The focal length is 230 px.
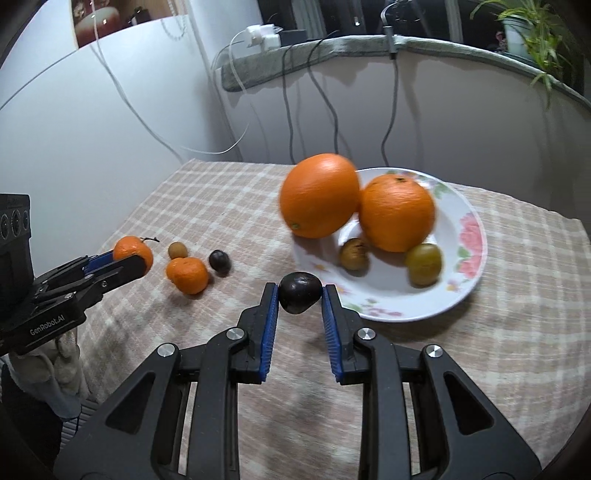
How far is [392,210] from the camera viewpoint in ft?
0.534

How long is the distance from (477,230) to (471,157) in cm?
30.8

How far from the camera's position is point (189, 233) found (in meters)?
0.291

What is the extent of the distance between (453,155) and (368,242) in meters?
0.340

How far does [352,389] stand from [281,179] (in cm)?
28.5

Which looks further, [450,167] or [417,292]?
[450,167]

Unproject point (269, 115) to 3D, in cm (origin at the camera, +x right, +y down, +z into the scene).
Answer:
(-6.9, -29.3, 50.8)

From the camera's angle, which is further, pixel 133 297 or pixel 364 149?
pixel 364 149

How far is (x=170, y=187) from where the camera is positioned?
1.360 feet

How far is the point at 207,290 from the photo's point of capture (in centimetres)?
21.7

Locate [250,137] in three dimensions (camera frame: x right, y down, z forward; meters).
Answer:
(-0.130, -0.267, 0.585)

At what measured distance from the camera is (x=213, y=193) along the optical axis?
349 mm

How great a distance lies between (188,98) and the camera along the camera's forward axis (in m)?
0.446

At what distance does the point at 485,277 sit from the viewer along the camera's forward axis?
15.5 cm

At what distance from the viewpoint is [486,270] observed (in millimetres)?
160

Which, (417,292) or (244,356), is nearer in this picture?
(244,356)

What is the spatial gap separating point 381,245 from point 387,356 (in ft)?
0.412

